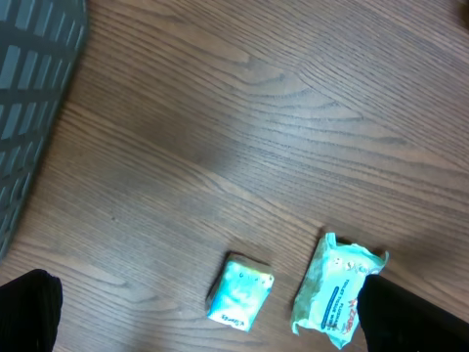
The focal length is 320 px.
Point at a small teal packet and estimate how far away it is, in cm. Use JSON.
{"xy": [345, 263], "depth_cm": 33.5}
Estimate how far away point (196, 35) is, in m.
0.308
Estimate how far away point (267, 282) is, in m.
0.336
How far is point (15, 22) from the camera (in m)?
0.170
